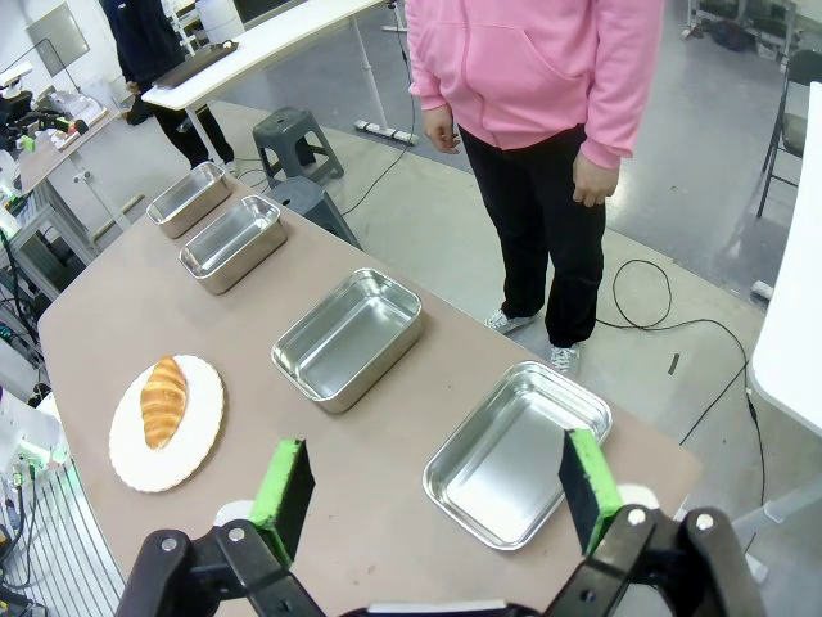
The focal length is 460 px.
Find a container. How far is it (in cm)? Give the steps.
Location: (492, 476)
Edge pixels: (461, 524), (574, 383)
Apparent size = sqrt((574 - 461)^2 + (524 - 383)^2) = 181 px
Physical size ≈ 18.8 cm
Depth = focal length * physical size / apparent size = 460 * 18.8 / 181 = 47.8 cm
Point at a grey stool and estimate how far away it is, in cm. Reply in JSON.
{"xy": [280, 134], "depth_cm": 213.3}
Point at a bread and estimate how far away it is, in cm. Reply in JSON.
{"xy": [163, 392], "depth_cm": 58.9}
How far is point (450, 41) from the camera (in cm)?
68.4
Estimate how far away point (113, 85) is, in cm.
482.1
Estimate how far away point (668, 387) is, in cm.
135.8
